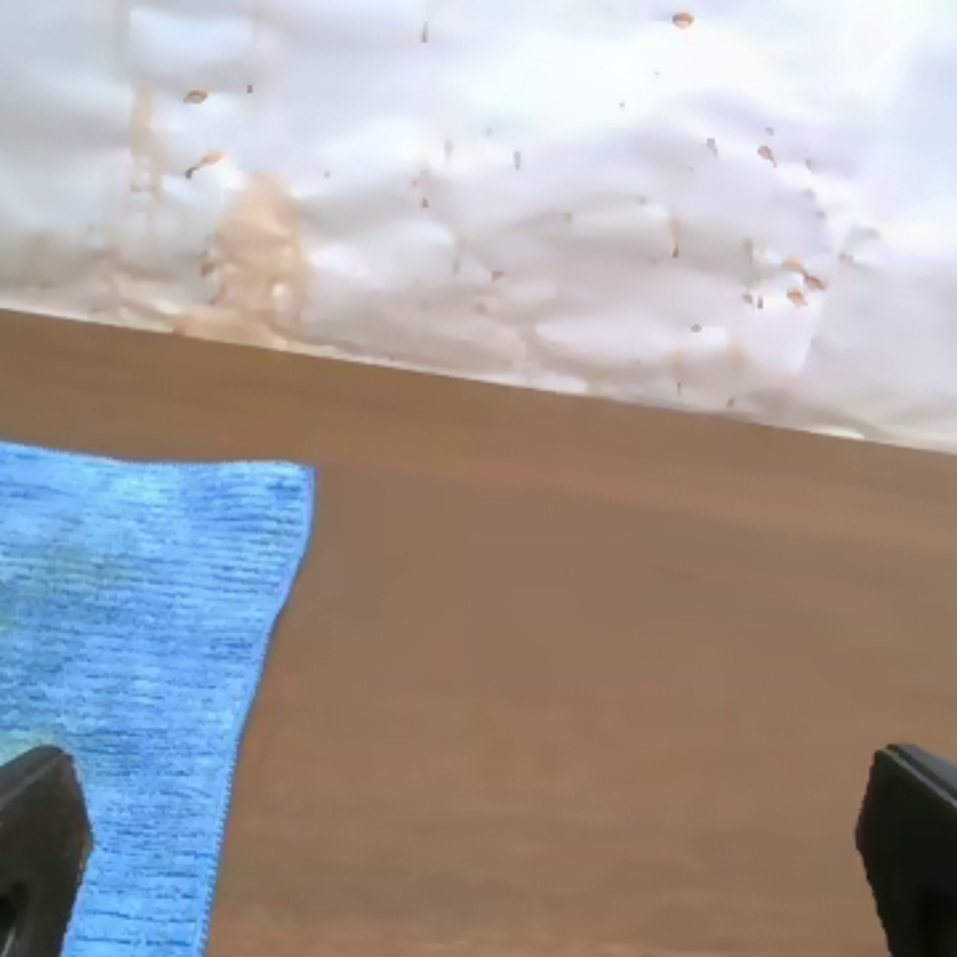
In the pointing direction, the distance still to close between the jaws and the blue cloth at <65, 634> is 20 cm.
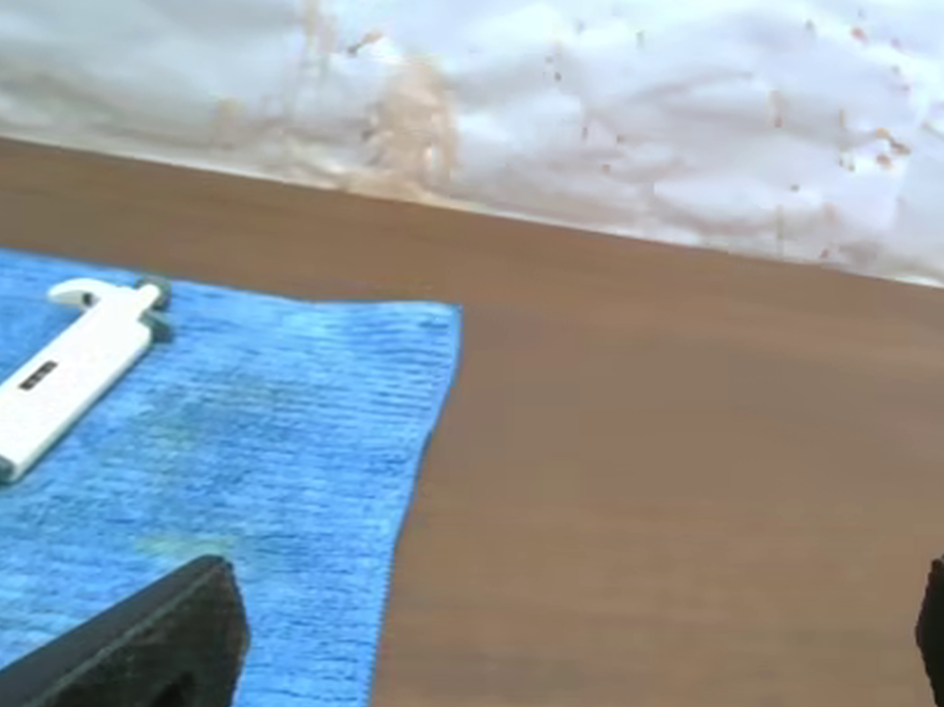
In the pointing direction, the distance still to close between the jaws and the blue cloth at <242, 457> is 20 cm.
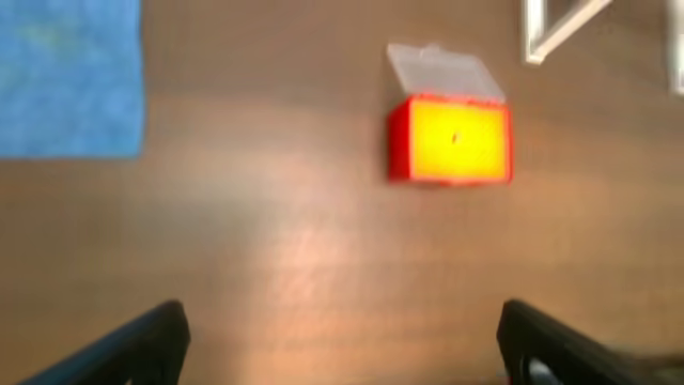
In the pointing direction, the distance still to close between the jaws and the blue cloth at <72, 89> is 24 cm.
